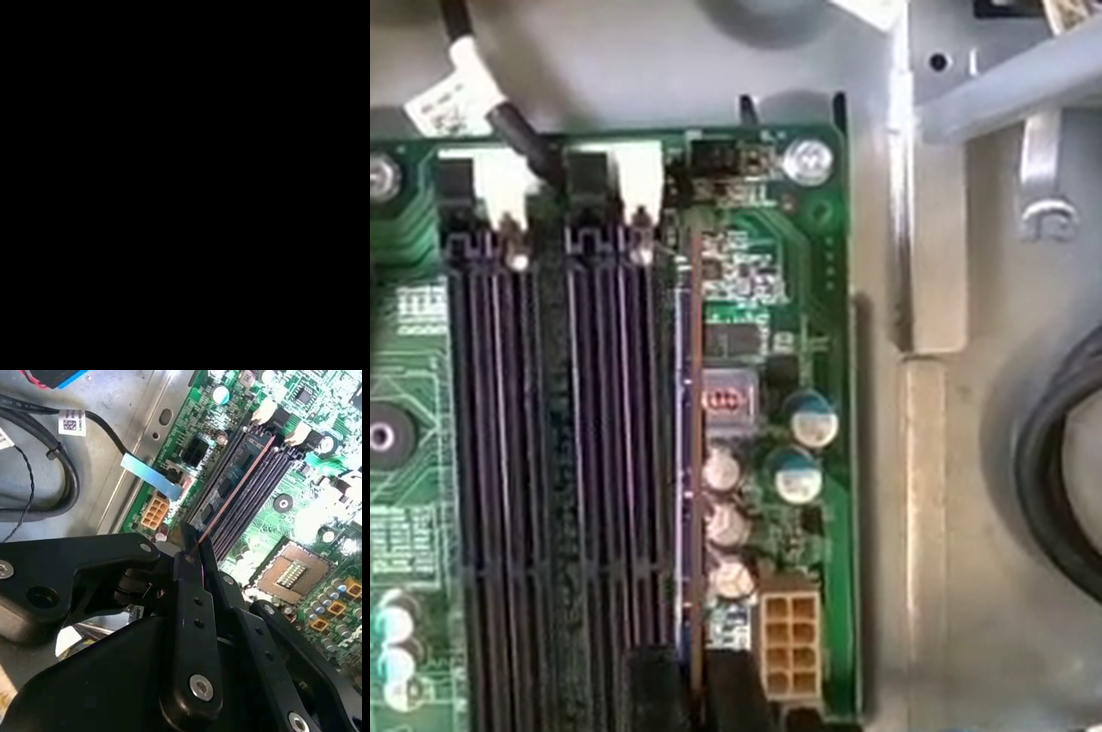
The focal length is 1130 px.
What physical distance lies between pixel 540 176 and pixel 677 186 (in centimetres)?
2.5

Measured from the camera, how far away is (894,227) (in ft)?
0.67

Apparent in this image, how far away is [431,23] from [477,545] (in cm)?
9.0

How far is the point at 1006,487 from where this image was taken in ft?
0.71

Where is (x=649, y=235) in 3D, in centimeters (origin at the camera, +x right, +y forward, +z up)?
(-1.4, 18.1, 2.1)

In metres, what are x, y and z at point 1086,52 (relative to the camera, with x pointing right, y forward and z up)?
(0.039, 0.130, 0.035)

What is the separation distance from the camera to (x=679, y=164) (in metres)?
0.19

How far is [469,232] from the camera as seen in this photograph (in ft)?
0.58

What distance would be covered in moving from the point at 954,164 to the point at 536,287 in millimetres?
75

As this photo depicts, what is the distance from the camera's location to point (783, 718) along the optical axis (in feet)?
0.61

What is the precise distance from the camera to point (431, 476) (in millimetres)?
189

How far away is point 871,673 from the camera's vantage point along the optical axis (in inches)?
8.37

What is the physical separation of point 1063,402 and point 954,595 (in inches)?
1.63

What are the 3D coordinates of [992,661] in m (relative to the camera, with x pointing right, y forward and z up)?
(0.048, 0.219, -0.056)

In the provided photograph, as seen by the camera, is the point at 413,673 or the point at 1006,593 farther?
the point at 1006,593

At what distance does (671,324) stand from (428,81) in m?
0.06

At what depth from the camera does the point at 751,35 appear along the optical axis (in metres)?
0.20

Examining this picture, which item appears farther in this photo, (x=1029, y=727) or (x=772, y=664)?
(x=1029, y=727)

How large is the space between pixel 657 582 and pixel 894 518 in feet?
0.16

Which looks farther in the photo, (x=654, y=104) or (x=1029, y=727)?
(x=1029, y=727)

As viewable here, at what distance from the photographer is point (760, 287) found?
19.3 cm
